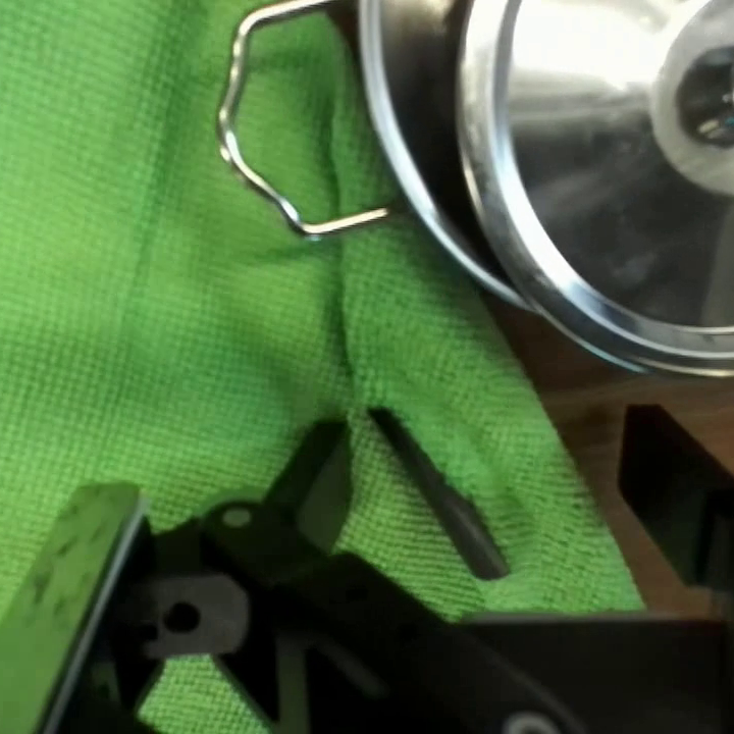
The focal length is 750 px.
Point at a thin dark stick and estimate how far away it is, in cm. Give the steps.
Position in the image: (438, 494)
Endpoints: (385, 408), (499, 578)
Span in the image = sqrt((499 - 385)^2 + (578 - 408)^2) = 205 px
True span ≈ 4.2 cm
Distance = focal length * true span / span in the image = 750 * 4.2 / 205 = 15.4 cm
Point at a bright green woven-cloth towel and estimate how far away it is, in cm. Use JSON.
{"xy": [14, 306], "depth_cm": 13.5}
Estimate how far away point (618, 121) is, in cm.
12.2
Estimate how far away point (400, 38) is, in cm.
12.3
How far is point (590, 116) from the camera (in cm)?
12.1
